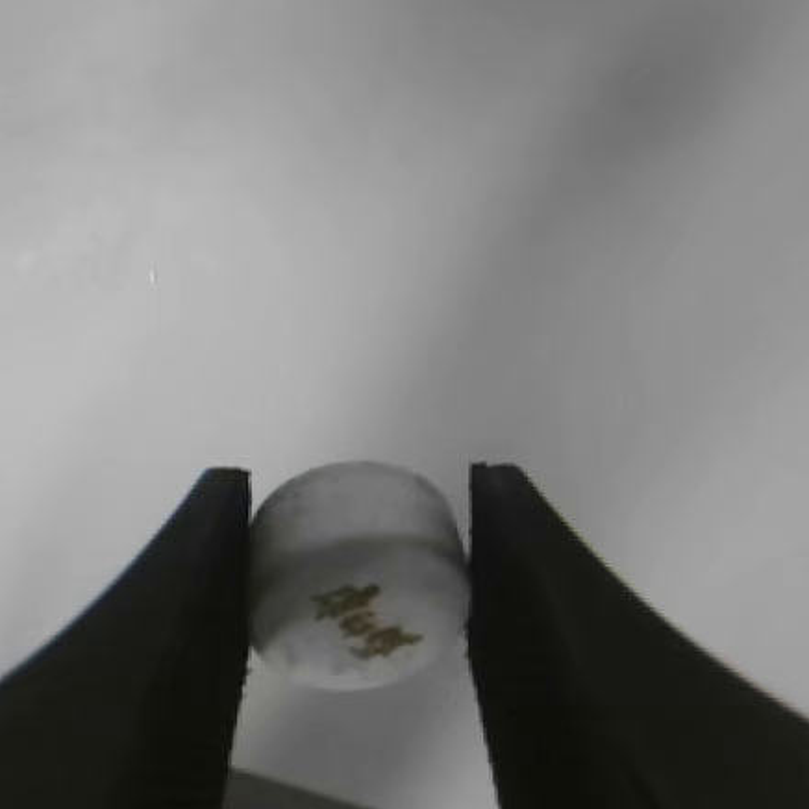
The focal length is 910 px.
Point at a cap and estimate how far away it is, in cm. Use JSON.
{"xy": [356, 574], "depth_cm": 10.9}
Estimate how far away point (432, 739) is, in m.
0.331
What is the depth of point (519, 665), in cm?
8.9
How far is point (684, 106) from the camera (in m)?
0.244
